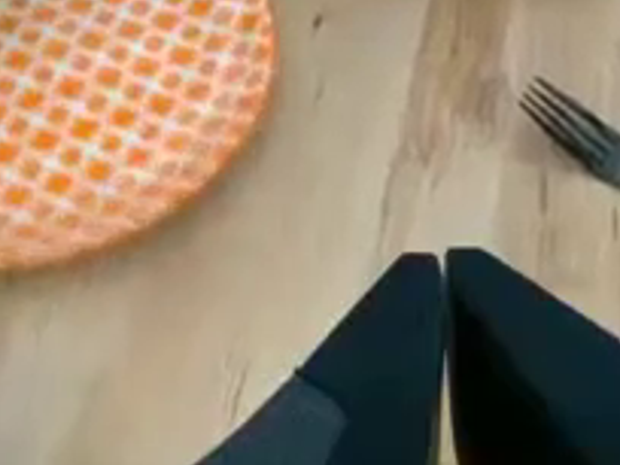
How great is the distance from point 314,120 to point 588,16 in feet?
0.482

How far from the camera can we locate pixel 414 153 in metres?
0.419

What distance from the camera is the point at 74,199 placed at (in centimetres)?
38.6

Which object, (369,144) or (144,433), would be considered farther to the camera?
(369,144)

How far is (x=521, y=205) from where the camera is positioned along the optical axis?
16.00 inches

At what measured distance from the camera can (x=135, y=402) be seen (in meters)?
0.362

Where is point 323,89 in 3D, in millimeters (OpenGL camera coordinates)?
(6, 64, -436)

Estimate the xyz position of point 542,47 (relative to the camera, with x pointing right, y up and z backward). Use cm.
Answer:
(10.9, 8.7, -45.1)

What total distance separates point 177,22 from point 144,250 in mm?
110

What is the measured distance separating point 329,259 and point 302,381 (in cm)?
31.8

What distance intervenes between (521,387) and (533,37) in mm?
402

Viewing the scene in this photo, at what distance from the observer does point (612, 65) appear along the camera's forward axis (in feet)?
1.465

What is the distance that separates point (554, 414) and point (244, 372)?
30.5 centimetres

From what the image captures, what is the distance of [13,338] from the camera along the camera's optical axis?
37.4 cm

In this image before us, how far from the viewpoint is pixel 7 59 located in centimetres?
42.4

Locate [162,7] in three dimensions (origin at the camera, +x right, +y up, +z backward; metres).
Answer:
(-0.067, 0.102, -0.442)

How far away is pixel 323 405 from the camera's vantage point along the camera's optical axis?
0.232 ft

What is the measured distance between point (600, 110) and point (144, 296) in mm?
214

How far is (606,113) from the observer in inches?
16.99
